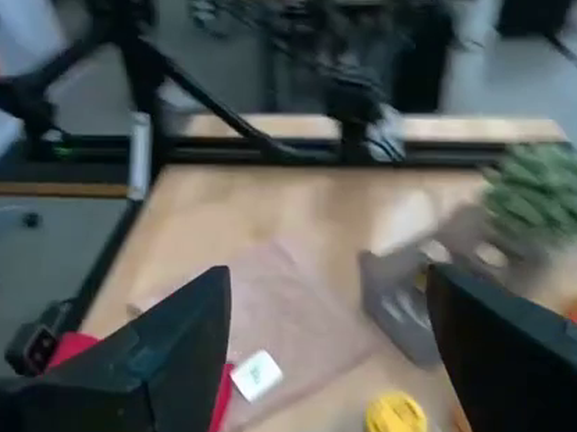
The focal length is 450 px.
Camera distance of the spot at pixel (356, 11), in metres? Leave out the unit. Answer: 0.535
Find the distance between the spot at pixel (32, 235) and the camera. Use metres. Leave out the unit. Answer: 1.868
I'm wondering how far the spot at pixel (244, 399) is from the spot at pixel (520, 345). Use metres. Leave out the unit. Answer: 0.459
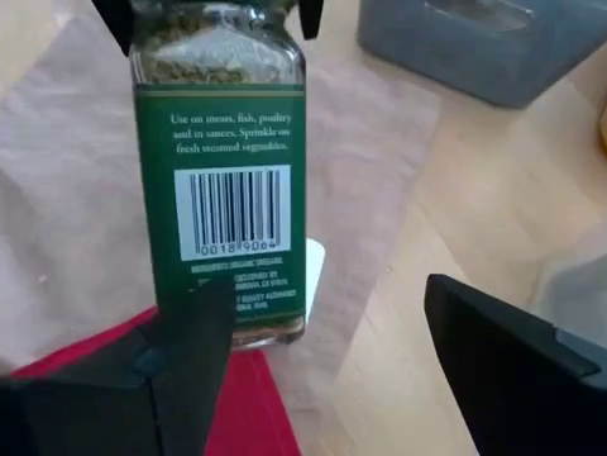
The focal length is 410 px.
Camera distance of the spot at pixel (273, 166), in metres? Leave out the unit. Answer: 0.107
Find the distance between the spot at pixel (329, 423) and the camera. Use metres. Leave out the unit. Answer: 0.188
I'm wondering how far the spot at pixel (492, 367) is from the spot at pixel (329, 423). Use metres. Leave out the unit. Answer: 0.127
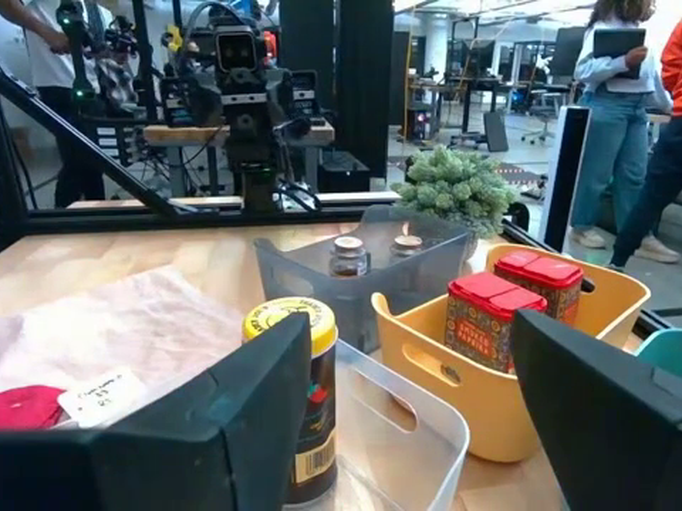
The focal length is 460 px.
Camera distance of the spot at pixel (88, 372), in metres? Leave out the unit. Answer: 0.354
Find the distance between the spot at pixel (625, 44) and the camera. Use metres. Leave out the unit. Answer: 2.400
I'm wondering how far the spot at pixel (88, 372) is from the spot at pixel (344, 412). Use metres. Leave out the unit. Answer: 0.195
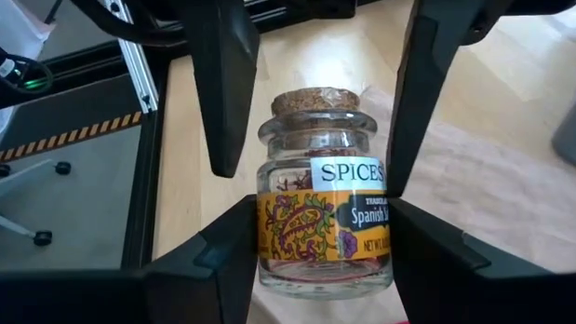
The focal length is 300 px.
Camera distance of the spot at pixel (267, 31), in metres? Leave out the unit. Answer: 0.444
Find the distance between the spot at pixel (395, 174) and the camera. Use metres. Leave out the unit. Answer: 0.088
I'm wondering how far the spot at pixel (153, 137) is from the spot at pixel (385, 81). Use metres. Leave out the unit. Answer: 0.277
